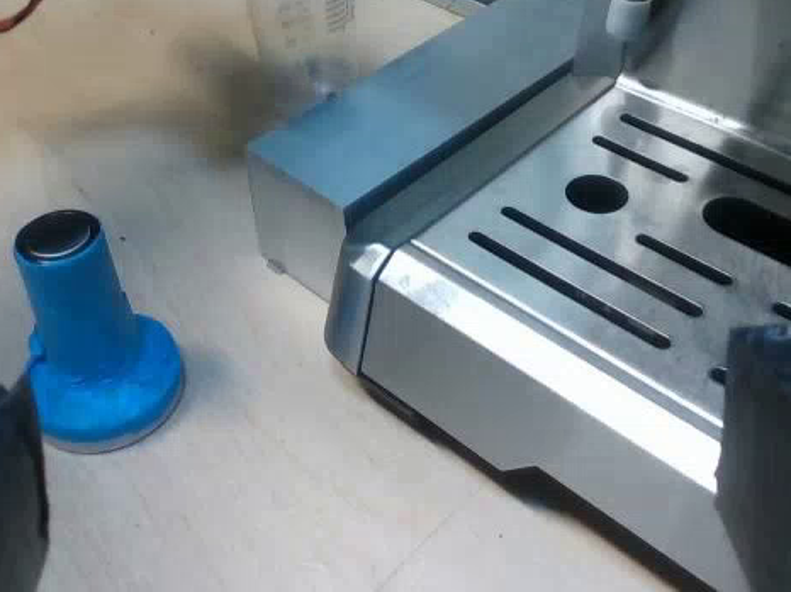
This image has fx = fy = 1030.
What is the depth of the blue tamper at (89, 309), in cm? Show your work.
Real size ~ 7.6 cm
Edge pixels: (65, 210), (124, 446)
Size in pixels = sqrt((124 - 65)**2 + (446 - 210)**2) = 243 px
Depth = focal length * real size / size in pixels = 1030 * 7.6 / 243 = 32.2 cm
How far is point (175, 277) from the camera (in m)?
0.382
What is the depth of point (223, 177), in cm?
42.8
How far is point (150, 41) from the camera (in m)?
0.517
